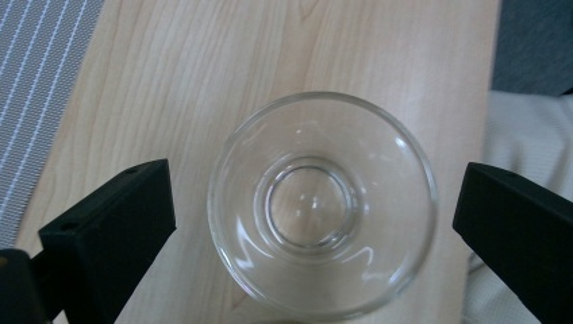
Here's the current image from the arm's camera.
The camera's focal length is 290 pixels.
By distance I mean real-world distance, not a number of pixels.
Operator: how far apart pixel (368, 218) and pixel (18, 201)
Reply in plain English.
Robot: Taking depth into account, pixel (368, 218) and pixel (18, 201) are 21.5 cm apart.
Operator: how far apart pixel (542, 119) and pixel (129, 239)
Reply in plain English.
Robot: Taking depth into account, pixel (542, 119) and pixel (129, 239) are 29.0 cm apart.
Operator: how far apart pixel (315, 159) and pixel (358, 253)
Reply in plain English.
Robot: Taking depth into account, pixel (315, 159) and pixel (358, 253) are 6.0 cm apart.
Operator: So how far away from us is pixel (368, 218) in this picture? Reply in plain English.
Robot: In camera coordinates, pixel (368, 218) has a depth of 17.3 cm.
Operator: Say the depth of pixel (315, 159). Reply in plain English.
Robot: Seen from the camera, pixel (315, 159) lies at a depth of 18.0 cm.
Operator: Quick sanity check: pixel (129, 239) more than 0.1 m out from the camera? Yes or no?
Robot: no
